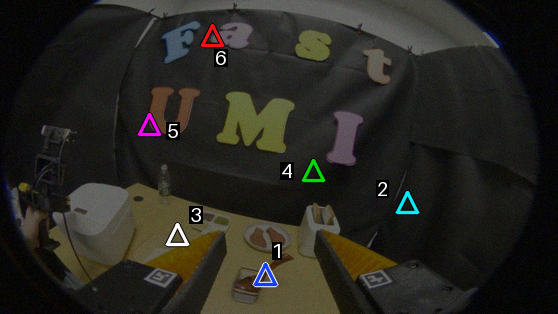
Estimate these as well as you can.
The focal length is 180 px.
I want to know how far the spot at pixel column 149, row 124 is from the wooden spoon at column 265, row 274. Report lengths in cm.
101.3cm
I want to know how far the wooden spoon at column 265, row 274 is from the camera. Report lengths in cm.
It's 36.1cm away.
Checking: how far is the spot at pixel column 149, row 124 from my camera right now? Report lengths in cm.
I'd say 81.9cm.
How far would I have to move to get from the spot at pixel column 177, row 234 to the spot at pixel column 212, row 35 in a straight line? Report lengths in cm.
Close to 119.6cm.
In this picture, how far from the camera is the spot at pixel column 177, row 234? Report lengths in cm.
The camera is 56.9cm from the spot at pixel column 177, row 234.
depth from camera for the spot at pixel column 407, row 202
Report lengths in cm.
I'd say 78.4cm.
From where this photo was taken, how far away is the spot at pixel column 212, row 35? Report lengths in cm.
77.8cm, roughly.
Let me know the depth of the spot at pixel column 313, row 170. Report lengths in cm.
Approximately 90.3cm.
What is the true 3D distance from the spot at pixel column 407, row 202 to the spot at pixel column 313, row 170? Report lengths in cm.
Best guess: 59.1cm.
